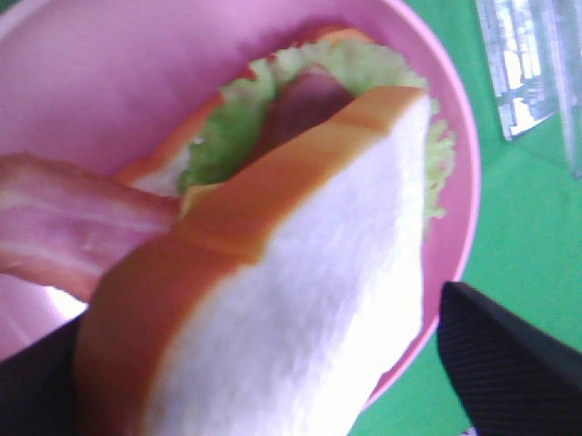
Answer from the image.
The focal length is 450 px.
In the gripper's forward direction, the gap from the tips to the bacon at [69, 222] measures 0.029 metres.
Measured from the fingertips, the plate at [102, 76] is 0.095 metres away.
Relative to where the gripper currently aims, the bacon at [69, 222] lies 0.068 metres to the left and 0.015 metres up.
